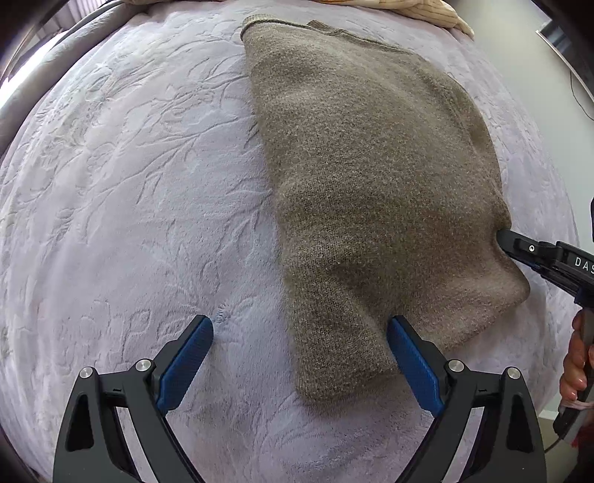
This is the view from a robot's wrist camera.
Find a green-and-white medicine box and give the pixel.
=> I don't see any green-and-white medicine box in this image.
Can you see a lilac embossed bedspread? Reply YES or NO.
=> YES
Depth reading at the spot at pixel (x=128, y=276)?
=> About 12.1 cm from the camera.
